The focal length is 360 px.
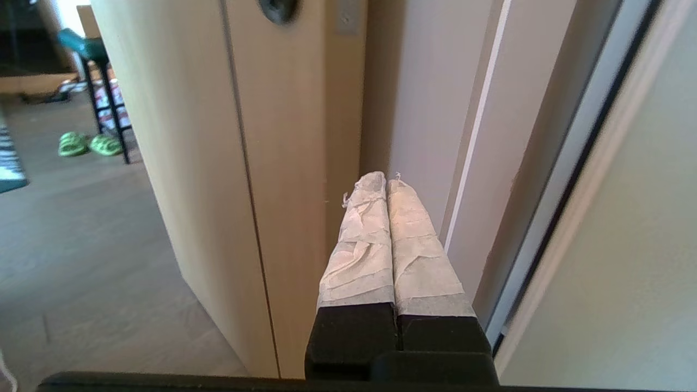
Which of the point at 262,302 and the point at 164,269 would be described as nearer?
the point at 262,302

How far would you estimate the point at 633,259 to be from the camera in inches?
12.14

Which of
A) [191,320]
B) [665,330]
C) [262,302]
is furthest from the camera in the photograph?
[191,320]

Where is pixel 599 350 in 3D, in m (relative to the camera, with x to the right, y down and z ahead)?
(0.259, 0.155, 0.362)

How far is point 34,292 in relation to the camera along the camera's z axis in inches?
49.24

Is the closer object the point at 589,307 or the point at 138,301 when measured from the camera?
the point at 589,307

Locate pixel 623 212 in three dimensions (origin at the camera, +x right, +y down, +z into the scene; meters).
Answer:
(0.236, 0.010, 0.302)

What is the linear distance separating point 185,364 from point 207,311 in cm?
18.9

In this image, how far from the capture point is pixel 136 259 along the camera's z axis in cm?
142.8

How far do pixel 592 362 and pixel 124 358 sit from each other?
1163mm

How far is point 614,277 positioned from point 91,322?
1.40 metres

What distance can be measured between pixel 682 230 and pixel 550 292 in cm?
14.0

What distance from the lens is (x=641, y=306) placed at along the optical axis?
31.7 centimetres

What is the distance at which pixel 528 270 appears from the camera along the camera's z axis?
393mm

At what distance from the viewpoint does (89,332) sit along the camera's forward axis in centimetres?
111.7

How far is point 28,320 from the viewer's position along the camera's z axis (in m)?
1.15

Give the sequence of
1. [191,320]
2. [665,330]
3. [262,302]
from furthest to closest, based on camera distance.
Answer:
[191,320], [262,302], [665,330]

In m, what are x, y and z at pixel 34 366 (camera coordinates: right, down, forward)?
(-0.908, 0.478, 1.019)

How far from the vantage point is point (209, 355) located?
1.05m

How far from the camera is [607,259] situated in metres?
0.33

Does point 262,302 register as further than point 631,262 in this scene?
Yes

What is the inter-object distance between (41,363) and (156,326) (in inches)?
11.92

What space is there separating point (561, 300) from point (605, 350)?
0.06 meters
